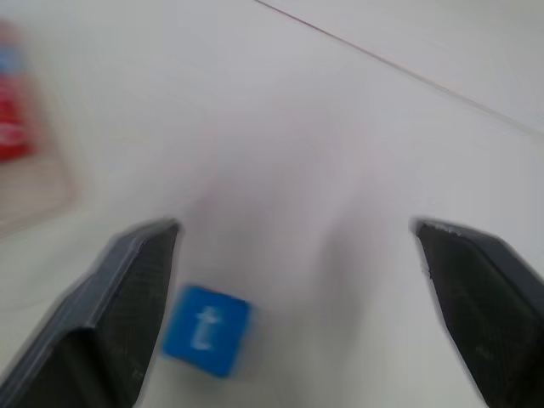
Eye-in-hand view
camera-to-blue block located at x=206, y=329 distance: 13 centimetres
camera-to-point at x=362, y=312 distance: 14 centimetres
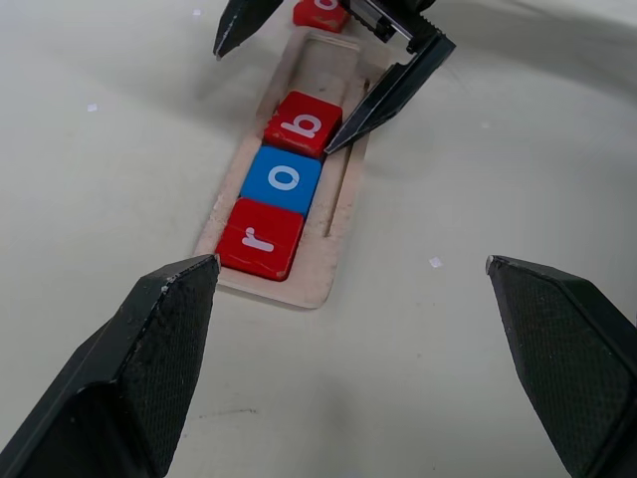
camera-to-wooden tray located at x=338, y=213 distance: 18 centimetres
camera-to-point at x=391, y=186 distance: 19 centimetres
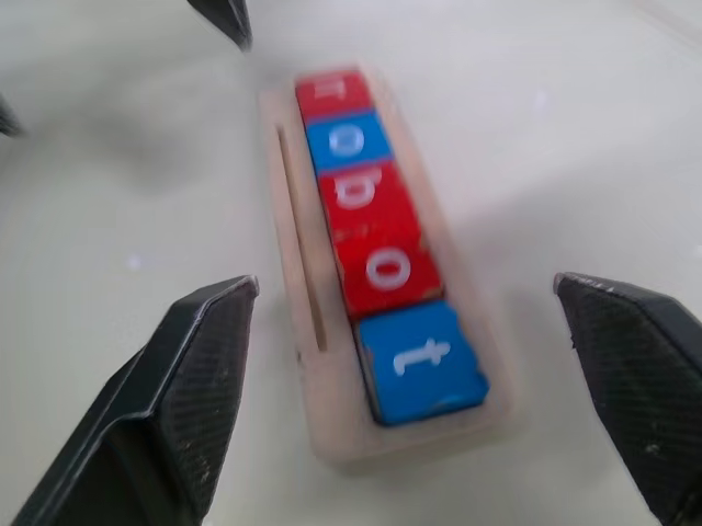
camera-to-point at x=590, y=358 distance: 9 centimetres
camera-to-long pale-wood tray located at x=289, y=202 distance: 16 centimetres
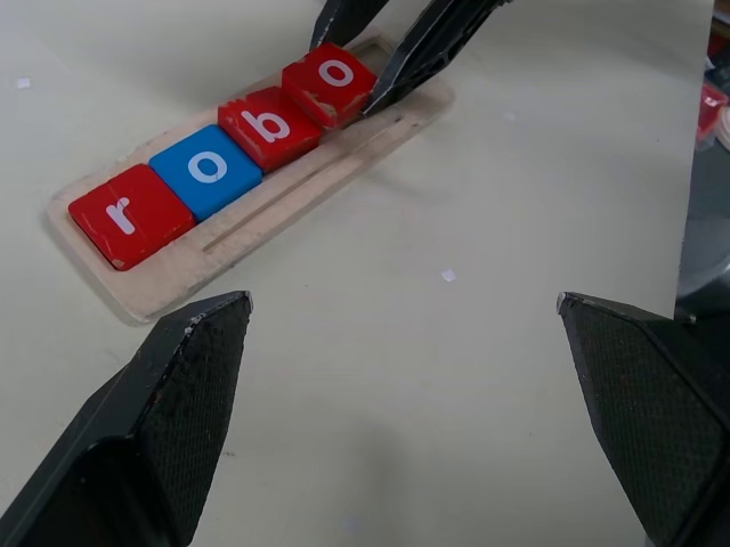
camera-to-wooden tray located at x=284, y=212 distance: 17 centimetres
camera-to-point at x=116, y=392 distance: 6 centimetres
